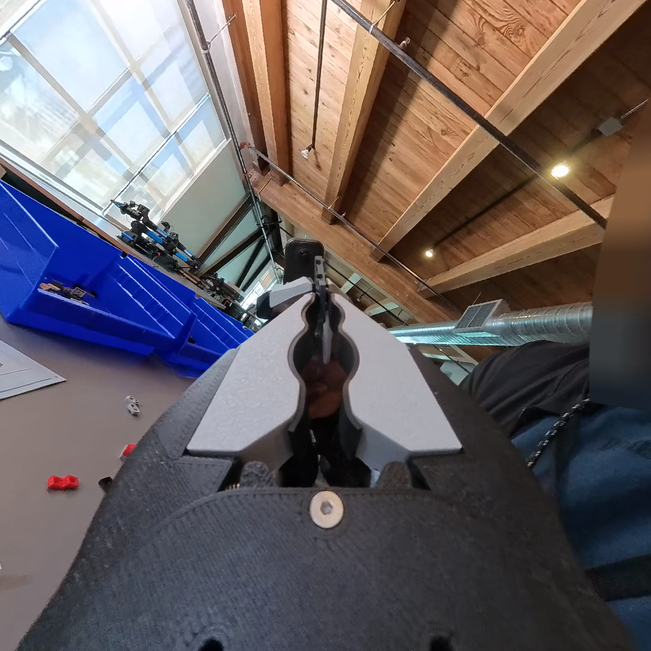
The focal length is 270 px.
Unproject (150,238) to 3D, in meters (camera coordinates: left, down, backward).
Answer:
(1.444, -0.721, -2.256)

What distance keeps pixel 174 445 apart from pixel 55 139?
3.75m

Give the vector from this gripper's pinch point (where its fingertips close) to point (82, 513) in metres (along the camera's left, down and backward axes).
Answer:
(0.165, 0.143, -0.033)

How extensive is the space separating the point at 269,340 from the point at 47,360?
34.9 cm

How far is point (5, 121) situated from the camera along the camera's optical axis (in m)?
2.10

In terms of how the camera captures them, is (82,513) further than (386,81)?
No

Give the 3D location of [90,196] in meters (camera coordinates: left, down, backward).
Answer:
(2.594, -1.425, -3.009)

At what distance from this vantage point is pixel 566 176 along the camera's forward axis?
2.33m

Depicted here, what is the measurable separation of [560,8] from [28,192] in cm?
351.3

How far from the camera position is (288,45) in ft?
9.76

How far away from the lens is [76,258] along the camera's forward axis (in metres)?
0.54

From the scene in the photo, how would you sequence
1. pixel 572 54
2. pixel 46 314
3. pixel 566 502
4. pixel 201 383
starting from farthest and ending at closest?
pixel 572 54, pixel 46 314, pixel 566 502, pixel 201 383

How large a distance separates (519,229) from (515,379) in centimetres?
355.6

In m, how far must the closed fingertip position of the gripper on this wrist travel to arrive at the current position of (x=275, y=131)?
4.81

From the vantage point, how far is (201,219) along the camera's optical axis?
4971 millimetres

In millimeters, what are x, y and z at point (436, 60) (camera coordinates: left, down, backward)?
(-901, -2150, -2216)

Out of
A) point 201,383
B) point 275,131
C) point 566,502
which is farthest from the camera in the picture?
point 275,131

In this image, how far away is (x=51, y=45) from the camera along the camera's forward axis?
2052 millimetres

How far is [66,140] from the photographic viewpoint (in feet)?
8.24

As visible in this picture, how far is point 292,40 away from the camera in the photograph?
2.89 m

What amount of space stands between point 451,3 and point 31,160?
11.634 ft

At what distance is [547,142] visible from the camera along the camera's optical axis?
2.22m

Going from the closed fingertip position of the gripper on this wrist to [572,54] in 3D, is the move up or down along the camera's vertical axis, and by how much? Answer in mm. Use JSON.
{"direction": "up", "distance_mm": 1491}

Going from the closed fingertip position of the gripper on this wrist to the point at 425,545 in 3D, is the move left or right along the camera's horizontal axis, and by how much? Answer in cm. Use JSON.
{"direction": "right", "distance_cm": 1.7}

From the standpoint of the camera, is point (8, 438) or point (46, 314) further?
point (46, 314)

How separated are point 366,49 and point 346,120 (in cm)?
75.6

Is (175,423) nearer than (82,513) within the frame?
Yes
